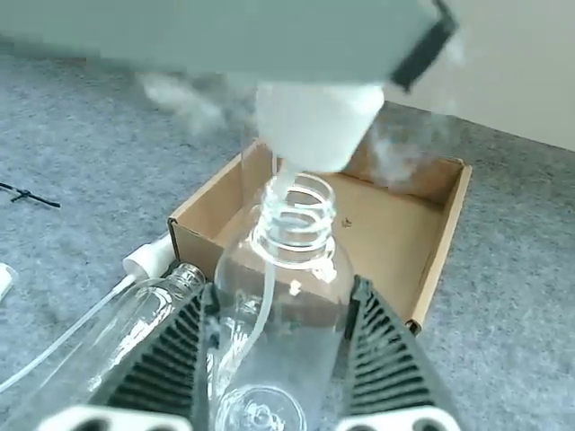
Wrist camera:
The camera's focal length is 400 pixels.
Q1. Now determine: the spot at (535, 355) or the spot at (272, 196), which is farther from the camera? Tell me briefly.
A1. Farther: the spot at (535, 355)

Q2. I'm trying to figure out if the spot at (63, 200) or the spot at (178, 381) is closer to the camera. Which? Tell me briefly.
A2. Going with the spot at (178, 381).

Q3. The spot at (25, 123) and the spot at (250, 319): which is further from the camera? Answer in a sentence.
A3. The spot at (25, 123) is further.

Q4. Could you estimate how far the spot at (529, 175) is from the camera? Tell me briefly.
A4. Around 14.3 in.

